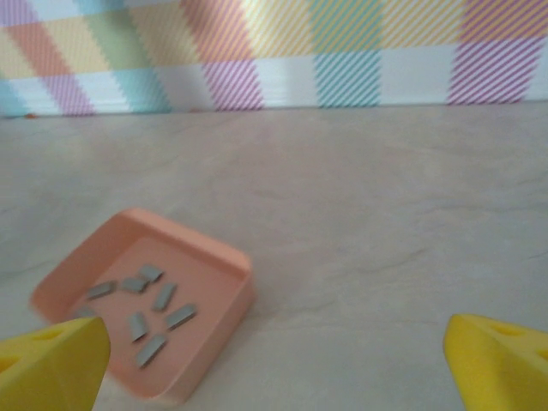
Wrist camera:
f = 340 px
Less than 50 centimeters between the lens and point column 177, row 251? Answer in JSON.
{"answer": true}
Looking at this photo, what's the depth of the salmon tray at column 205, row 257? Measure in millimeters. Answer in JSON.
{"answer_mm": 332}
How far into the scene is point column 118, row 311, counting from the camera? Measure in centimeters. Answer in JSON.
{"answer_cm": 31.9}
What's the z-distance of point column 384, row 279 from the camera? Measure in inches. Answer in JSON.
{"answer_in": 11.6}
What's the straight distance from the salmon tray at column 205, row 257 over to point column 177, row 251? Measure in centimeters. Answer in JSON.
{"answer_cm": 4.3}
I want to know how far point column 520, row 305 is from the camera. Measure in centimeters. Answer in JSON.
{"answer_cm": 26.0}
